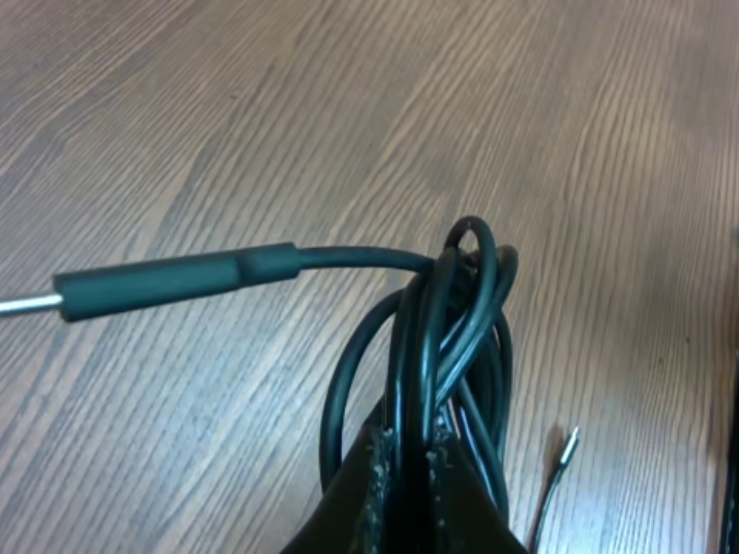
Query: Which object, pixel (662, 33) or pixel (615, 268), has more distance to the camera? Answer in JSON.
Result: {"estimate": "pixel (662, 33)"}
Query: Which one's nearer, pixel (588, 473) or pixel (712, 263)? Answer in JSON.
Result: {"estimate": "pixel (588, 473)"}
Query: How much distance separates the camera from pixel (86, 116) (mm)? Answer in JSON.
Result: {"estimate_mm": 400}
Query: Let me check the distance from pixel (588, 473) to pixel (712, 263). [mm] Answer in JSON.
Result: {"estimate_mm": 245}
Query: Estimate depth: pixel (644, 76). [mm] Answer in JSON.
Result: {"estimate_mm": 527}
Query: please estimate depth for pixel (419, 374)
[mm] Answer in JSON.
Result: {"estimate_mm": 94}
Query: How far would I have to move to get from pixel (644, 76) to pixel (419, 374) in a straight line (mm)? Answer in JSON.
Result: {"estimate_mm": 578}
